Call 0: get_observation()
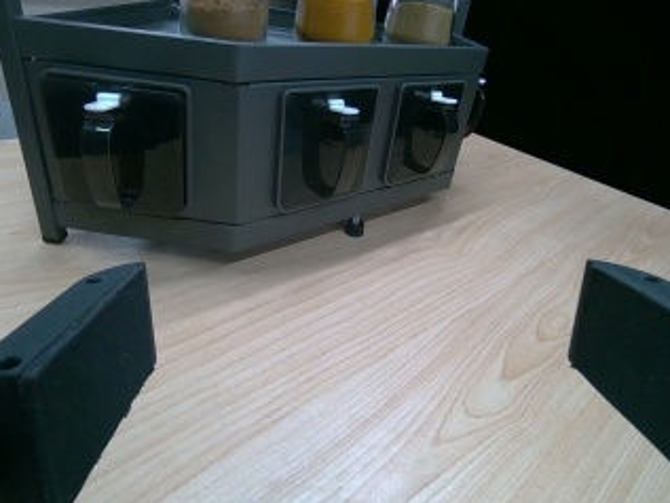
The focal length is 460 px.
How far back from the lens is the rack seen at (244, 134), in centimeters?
Estimated at 27.4 cm.
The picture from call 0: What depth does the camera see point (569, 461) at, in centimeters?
Estimated at 23.9 cm.
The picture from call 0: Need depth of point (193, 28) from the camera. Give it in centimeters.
Approximately 29.8 cm.
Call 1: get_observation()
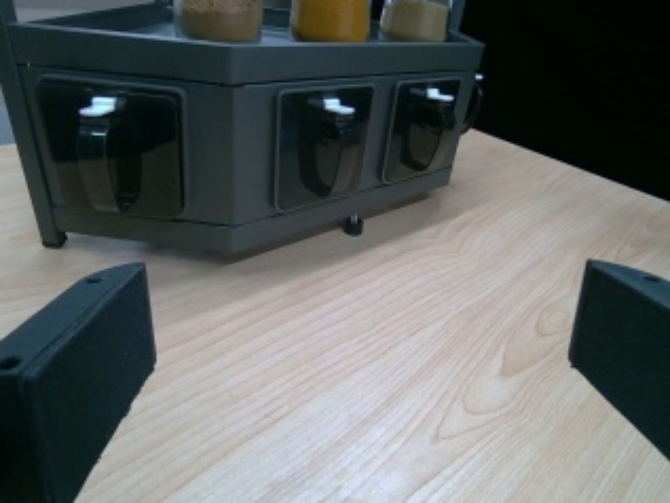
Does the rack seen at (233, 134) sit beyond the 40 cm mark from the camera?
No
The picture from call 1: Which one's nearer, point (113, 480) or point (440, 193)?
Point (113, 480), by the look of it.
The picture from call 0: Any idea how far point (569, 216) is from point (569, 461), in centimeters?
The distance is about 37.6 cm.
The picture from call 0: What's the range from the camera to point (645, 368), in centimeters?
That's 9.2 cm.
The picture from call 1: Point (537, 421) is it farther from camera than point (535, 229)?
No
